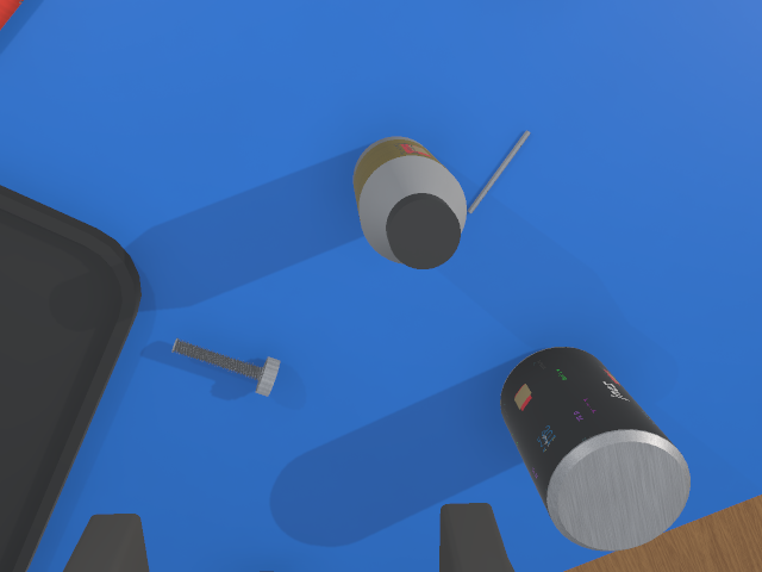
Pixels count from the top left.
Does the TCP fall short of the driver bit at pixel (499,172) after 700 millimetres along its heading? Reply YES or NO.
NO.
What's the left-right, up-down, front-back correction to get the jaws on the bottle at pixel (408,203)? No need to be exact. Don't use digits.
Thirty-six millimetres right; fourteen millimetres up; one hundred eighty-four millimetres forward.
find the forward offset of the bolt at pixel (233,365) from the fingertips along the gripper's axis
No need to be exact. Don't use digits.
Two hundred ninety-four millimetres.
Where do I need to move, side to side and up and down, to be pointing at the driver bit at pixel (499,172)? No need to be exact. Don't use digits.
One hundred two millimetres right; three millimetres up.
fingers to the can at pixel (593,451) how far
No need to be exact. Don't use digits.
Two hundred sixty-nine millimetres.
Is point (250,515) less than 530 millimetres away from the gripper tips or not? Reply YES or NO.
YES.
What's the range from the camera to point (166,551)? No need to be exact. Don't use digits.
Four hundred eighty-eight millimetres.
Should you shift left or right to be lined up with the bolt at pixel (233,365)?
Left.
